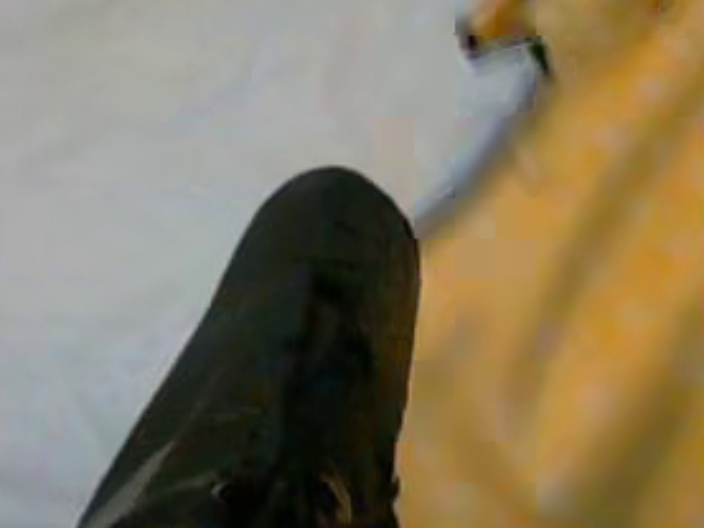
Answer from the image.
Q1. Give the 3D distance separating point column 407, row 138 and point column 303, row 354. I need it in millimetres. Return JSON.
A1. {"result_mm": 350}

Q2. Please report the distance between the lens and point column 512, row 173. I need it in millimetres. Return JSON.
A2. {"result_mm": 336}

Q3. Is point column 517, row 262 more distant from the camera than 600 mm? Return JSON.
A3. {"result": false}

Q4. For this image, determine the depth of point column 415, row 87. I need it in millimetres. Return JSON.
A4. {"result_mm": 436}

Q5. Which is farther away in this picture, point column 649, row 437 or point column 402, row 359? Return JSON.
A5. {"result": "point column 649, row 437"}

